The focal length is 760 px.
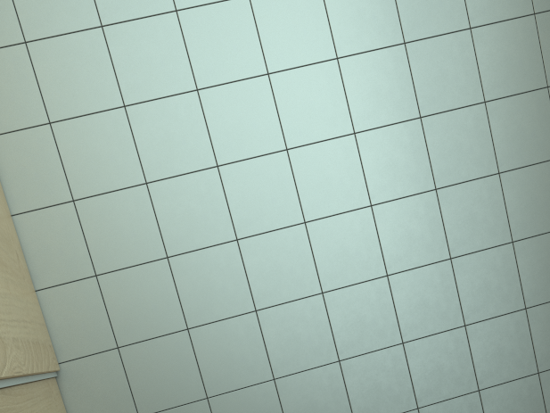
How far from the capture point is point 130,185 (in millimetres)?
3520

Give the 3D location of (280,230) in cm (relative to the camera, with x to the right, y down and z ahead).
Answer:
(2, 11, 360)

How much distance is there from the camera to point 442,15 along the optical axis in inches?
154

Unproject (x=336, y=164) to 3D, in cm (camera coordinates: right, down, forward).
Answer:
(28, -17, 370)

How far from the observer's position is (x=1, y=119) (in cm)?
348

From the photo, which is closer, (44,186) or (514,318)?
(44,186)

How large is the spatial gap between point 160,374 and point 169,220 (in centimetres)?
67

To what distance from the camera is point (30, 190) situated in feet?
11.3

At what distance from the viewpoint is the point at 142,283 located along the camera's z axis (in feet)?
11.3

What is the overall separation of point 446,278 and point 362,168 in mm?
642

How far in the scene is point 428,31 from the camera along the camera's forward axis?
3886 millimetres

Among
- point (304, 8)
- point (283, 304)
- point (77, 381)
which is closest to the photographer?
point (77, 381)

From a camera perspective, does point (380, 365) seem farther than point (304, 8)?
No

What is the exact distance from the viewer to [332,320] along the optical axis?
11.7ft

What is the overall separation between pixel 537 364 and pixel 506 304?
1.11 ft

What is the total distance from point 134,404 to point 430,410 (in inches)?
55.9

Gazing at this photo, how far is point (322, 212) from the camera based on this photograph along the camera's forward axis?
12.0 ft

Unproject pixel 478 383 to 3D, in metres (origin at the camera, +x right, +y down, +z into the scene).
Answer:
(0.99, 0.82, 3.64)

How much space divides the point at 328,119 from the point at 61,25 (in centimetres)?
119

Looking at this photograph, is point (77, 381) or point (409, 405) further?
point (409, 405)

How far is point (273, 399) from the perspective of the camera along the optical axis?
3.45m

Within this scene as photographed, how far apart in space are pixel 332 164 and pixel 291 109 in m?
0.30

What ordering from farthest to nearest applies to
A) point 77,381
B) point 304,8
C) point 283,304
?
1. point 304,8
2. point 283,304
3. point 77,381
